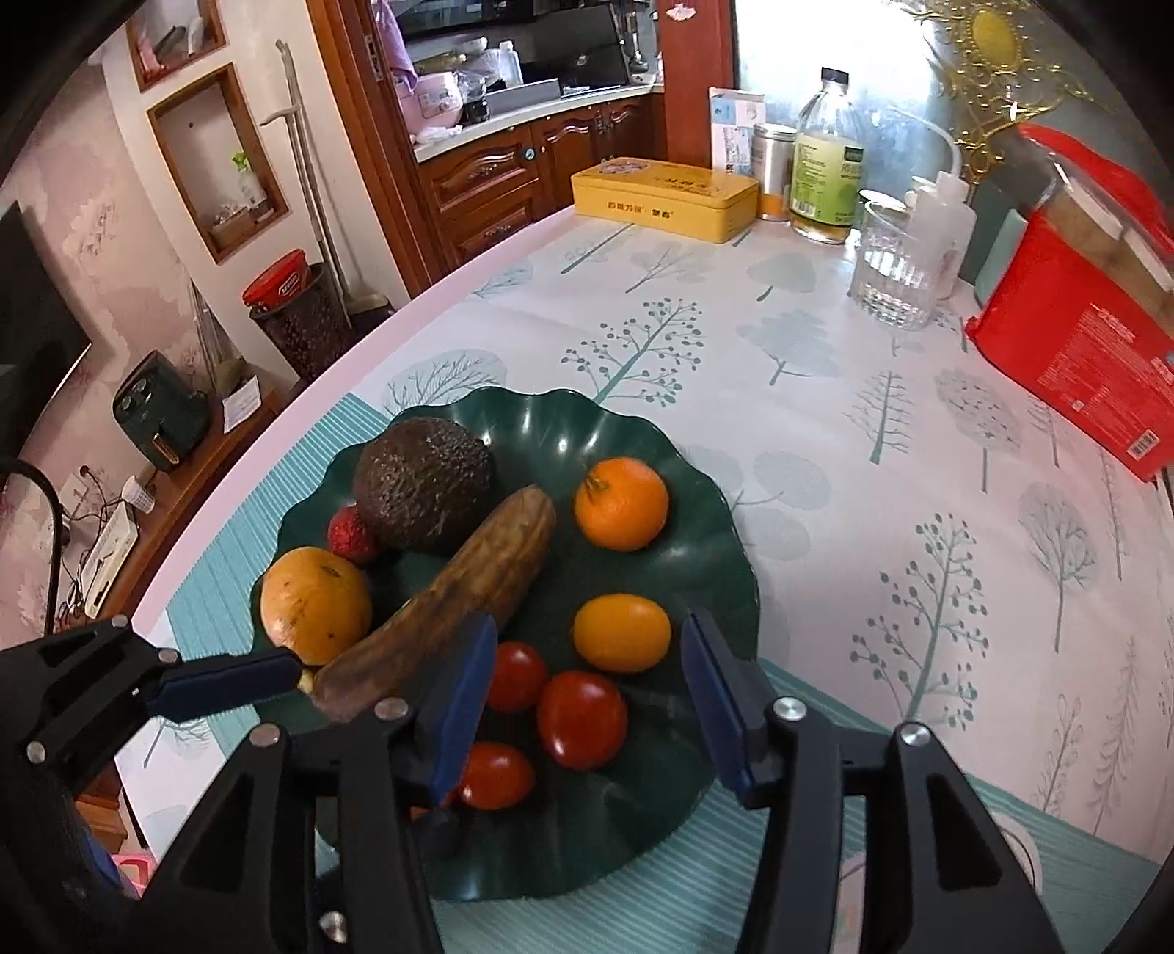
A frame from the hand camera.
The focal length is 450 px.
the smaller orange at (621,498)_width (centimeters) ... 3.9
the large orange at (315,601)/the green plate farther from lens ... large orange
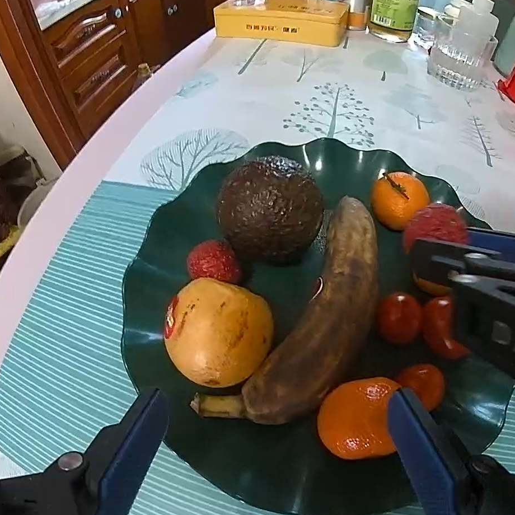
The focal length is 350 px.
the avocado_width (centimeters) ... 5.6
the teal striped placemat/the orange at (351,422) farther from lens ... teal striped placemat
